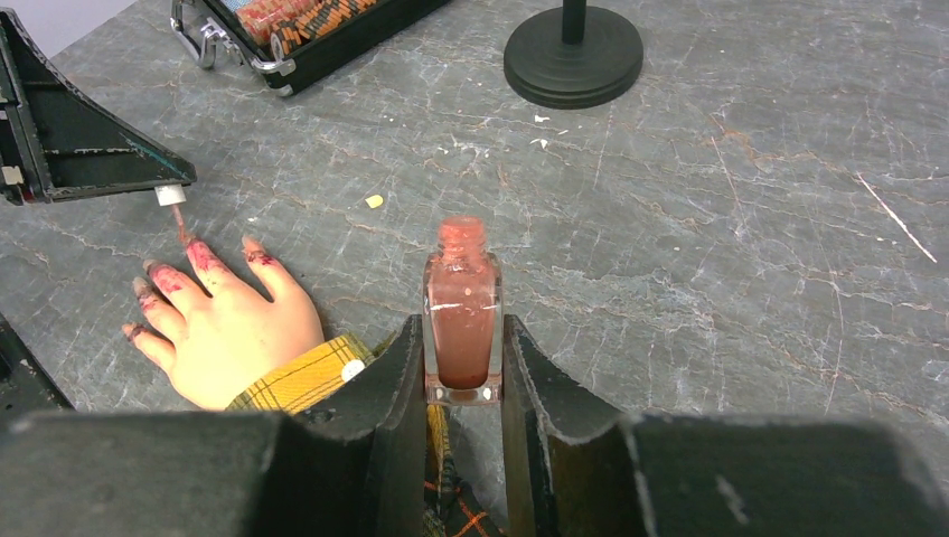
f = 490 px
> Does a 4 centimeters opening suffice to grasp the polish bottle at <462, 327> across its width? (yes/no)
Yes
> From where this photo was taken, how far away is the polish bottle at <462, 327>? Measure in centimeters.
That's 11.9 centimeters.
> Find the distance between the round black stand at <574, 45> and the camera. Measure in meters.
It's 0.374 meters away.
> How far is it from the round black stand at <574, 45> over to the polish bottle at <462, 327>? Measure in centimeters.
That's roughly 32.8 centimeters.
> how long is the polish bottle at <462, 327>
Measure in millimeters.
48 millimeters, roughly.
